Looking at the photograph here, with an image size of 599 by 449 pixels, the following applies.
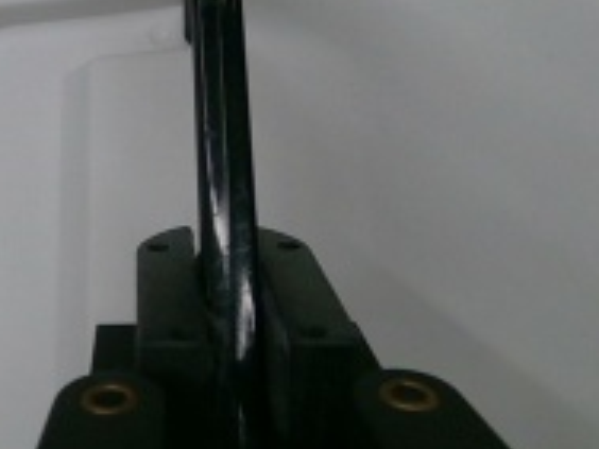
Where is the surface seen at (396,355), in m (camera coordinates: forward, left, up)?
(0.137, -0.018, -0.025)

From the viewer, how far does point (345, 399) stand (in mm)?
76

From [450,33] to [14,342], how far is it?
0.122 m

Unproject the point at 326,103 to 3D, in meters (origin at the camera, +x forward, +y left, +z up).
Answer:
(0.166, -0.005, 0.028)

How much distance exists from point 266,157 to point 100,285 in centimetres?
4.7

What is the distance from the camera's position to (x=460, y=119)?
0.163 metres

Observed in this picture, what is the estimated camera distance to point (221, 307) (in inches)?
3.33

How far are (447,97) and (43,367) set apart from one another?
107 millimetres

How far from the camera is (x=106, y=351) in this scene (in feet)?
0.273

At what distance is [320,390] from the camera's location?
0.248 feet

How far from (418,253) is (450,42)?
55 millimetres

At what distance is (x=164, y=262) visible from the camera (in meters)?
0.094

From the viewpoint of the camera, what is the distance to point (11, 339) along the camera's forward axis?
0.139m

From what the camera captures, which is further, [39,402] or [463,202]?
[463,202]

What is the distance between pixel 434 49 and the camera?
17.1cm

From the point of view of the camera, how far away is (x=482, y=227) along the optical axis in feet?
0.492

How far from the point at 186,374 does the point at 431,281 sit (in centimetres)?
8.0

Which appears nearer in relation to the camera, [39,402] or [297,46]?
[39,402]

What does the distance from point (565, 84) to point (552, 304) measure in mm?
52

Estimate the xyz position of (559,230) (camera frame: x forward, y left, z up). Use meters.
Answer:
(0.149, -0.050, -0.001)
